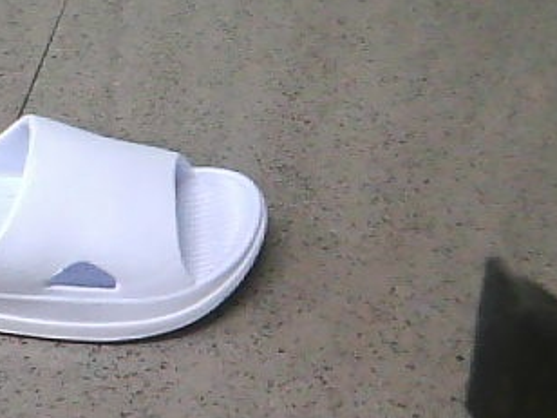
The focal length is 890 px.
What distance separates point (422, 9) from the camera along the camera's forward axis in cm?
70.2

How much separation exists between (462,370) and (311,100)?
213 mm

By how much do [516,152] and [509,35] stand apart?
15.4 centimetres

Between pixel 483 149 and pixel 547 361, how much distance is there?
0.479 meters

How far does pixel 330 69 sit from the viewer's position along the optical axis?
610mm

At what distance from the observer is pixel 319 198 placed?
1.657 feet

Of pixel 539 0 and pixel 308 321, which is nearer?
pixel 308 321

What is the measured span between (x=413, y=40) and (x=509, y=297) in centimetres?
57.0

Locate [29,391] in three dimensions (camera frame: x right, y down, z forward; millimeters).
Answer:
(-104, 76, 375)

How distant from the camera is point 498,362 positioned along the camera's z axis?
11.4 centimetres

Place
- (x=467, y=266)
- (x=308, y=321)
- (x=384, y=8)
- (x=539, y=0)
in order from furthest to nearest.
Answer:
(x=539, y=0), (x=384, y=8), (x=467, y=266), (x=308, y=321)

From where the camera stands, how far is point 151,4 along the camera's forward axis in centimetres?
63.6

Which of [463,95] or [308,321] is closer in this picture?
[308,321]

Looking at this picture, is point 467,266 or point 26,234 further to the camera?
point 467,266

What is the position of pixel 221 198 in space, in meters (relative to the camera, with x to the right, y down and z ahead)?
(-0.028, -0.005, 0.448)

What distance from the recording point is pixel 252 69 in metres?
0.594

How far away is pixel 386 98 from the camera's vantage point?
0.594 metres

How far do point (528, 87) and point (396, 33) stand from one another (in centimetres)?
9.9

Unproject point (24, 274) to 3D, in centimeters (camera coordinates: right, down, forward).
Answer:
(-10.8, 2.8, 37.6)

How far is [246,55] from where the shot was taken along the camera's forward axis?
60.6 cm

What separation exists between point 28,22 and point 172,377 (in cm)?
30.7

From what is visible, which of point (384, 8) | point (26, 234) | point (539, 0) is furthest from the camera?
point (539, 0)

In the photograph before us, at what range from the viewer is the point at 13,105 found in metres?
0.517
